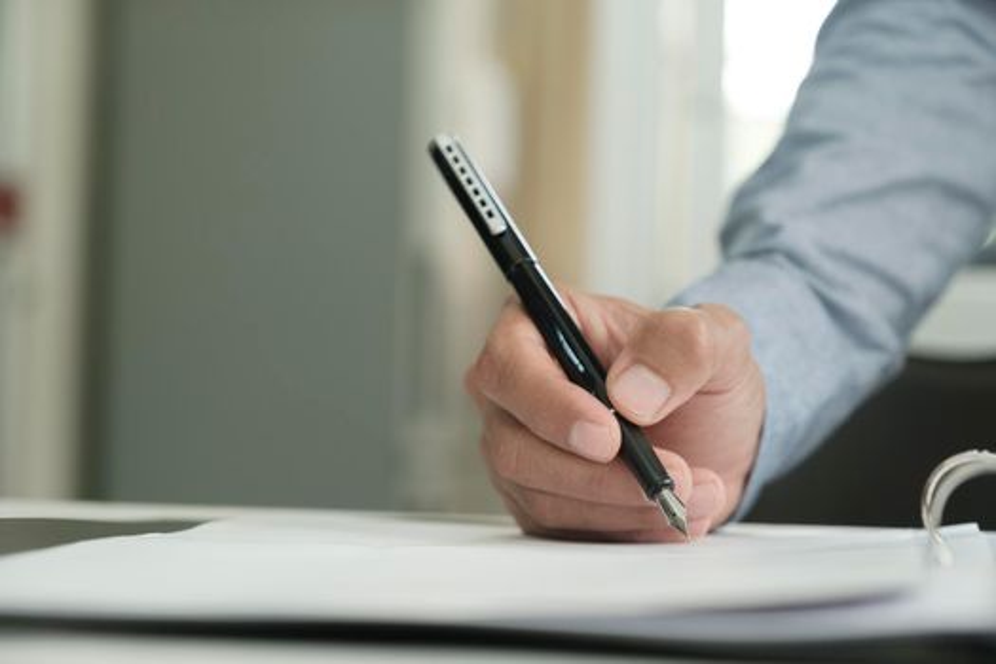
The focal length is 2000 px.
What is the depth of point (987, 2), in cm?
79.6
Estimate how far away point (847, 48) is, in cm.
76.8
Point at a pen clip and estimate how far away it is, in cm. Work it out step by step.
Position in the image: (473, 184)
Opposite edges: (441, 135), (503, 232)
Size in pixels = √((503 - 441)² + (232 - 135)²) = 115 px
Physical size ≈ 3.5 cm
Distance from the camera = focal length × physical size / size in pixels = 2000 × 3.5 / 115 = 60.9 cm
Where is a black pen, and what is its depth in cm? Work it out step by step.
Position in the image: (551, 313)
Opposite edges: (437, 139), (687, 534)
Size in pixels = √((687 - 437)² + (534 - 139)²) = 467 px
Physical size ≈ 14.1 cm
Distance from the camera = focal length × physical size / size in pixels = 2000 × 14.1 / 467 = 60.4 cm
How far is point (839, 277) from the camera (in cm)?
71.3
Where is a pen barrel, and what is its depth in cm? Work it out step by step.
Position in the image: (585, 368)
Opposite edges: (516, 262), (661, 490)
Size in pixels = √((661 - 516)² + (490 - 262)²) = 270 px
Physical size ≈ 8.0 cm
Distance from the camera = focal length × physical size / size in pixels = 2000 × 8.0 / 270 = 59.3 cm
